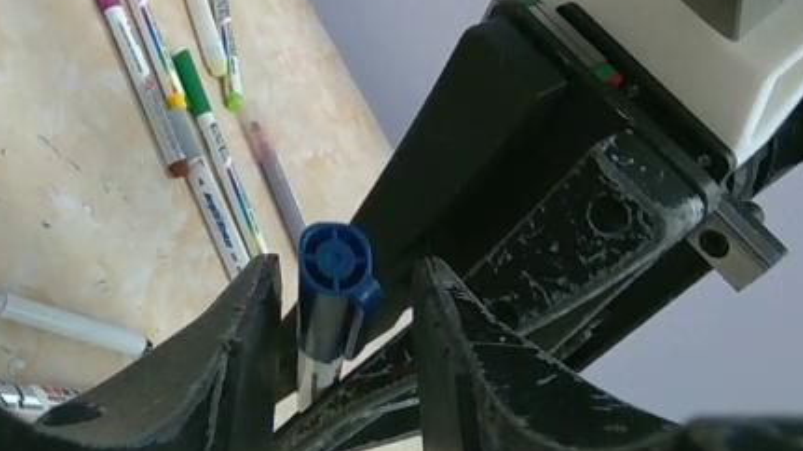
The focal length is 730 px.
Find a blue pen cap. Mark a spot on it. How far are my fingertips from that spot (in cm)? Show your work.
Where the fingertips would meet: pixel (349, 274), depth ≈ 14.9 cm
Blue pen cap: pixel (338, 282), depth ≈ 12.3 cm
Forward = object depth - fingertip depth = 12.3 - 14.9 = -2.6 cm
Right of the fingertips ≈ -0.2 cm
Down from the fingertips ≈ -0.2 cm
Distance = √(forward² + right² + down²) = √((-2.6)² + (-0.2)² + (-0.2)²) = 2.6 cm
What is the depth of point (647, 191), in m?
0.133
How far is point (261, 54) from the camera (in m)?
0.541
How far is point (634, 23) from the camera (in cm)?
14.7
